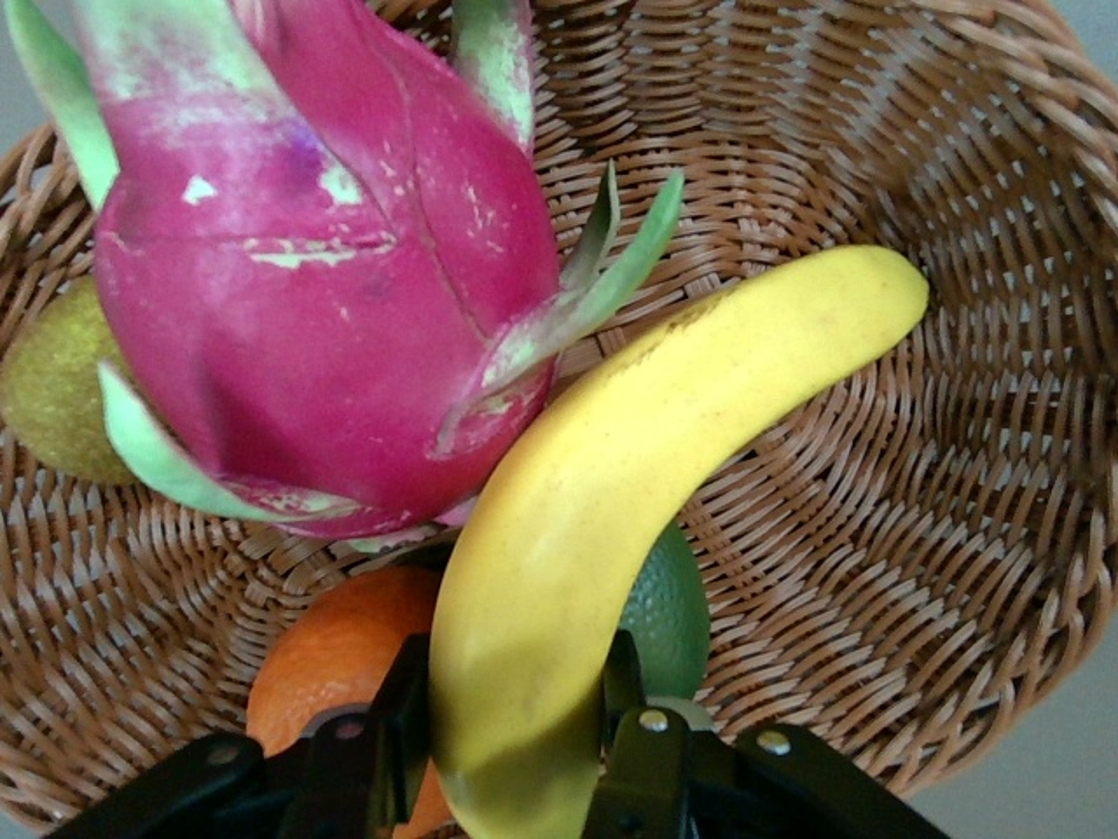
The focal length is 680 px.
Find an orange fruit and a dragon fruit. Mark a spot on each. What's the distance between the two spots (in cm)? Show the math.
Orange fruit: pixel (334, 666), depth ≈ 16.7 cm
Dragon fruit: pixel (315, 299), depth ≈ 10.9 cm
Difference in the image plane ≈ 8.2 cm
Depth difference = 16.7 - 10.9 = 5.8 cm
Distance = √(difference in the image plane² + depth difference²) = √(8.2² + 5.8²) = 10.0 cm
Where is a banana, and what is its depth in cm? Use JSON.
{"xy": [614, 506], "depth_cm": 13.2}
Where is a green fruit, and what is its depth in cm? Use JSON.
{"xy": [675, 612], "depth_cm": 16.7}
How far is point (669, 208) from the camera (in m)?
0.126
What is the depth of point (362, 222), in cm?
10.8
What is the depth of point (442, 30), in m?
0.161
